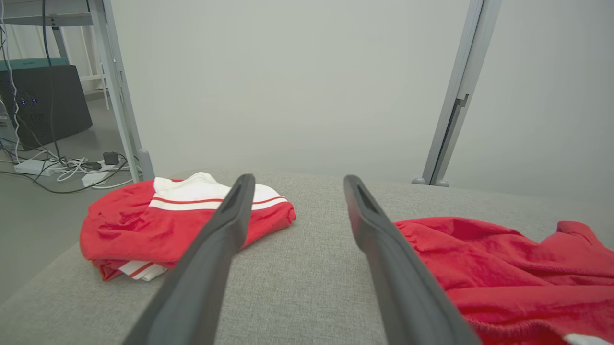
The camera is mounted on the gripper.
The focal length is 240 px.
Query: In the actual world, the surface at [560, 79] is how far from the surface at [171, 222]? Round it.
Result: About 90 centimeters.
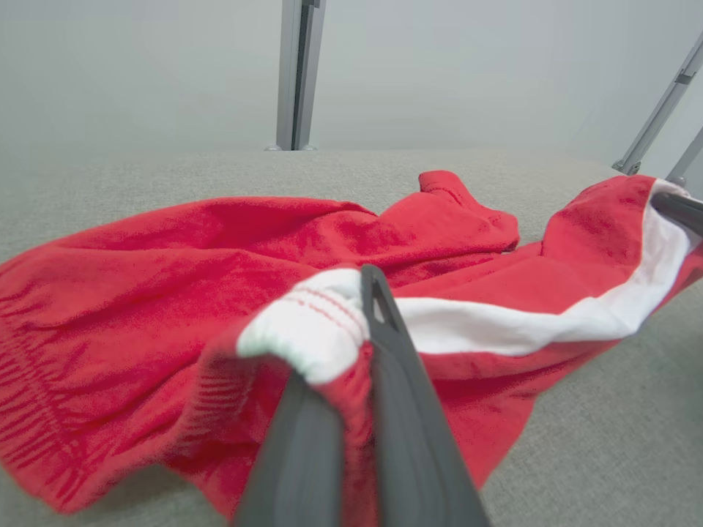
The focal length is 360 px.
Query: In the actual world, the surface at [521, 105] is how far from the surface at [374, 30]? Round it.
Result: About 41 centimeters.
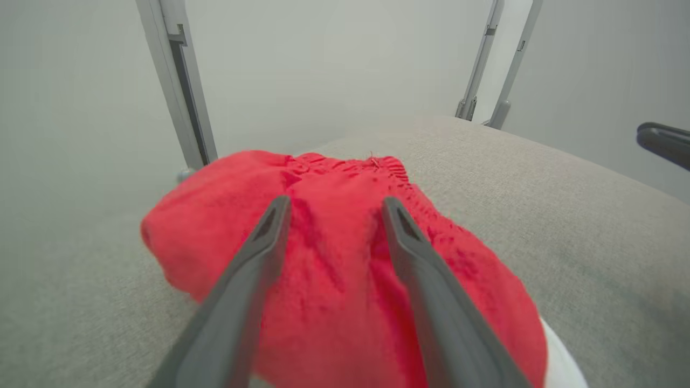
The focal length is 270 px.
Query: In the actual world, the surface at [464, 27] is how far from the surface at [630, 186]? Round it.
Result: About 77 centimeters.
